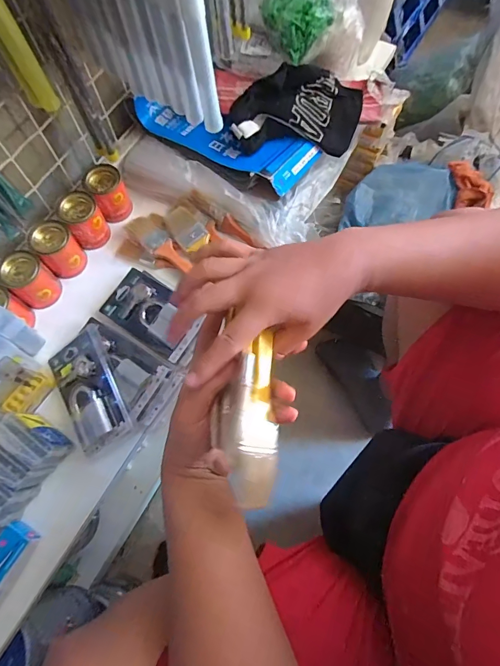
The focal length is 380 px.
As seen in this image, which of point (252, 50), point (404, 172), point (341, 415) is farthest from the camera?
point (341, 415)

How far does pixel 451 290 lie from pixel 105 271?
458mm

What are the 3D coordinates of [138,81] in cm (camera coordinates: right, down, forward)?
(-13.5, -30.5, 45.5)

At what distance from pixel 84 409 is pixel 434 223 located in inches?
17.06

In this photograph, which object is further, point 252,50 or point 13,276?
point 252,50

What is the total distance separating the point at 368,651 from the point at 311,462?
1.502 ft

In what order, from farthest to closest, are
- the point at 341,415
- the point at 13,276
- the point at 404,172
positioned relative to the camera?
the point at 341,415 > the point at 404,172 > the point at 13,276

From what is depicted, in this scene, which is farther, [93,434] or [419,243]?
[93,434]

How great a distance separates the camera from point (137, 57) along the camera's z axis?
16.72 inches

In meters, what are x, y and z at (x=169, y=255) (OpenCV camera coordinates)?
(-0.118, -0.114, 0.550)

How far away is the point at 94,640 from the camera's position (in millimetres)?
319

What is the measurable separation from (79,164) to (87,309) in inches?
9.26

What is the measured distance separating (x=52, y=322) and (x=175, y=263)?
0.195 m

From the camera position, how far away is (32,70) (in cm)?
38.9

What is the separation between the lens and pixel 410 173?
73.1 centimetres

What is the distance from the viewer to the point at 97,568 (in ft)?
2.207

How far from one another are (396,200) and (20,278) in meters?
0.657

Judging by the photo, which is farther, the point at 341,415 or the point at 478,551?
the point at 341,415

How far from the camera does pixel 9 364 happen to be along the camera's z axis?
1.425ft

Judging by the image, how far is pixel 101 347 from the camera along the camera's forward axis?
475 mm

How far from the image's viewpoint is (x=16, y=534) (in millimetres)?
428

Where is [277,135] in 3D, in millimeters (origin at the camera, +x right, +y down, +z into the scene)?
(42, -299, 568)

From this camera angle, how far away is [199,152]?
1.849ft
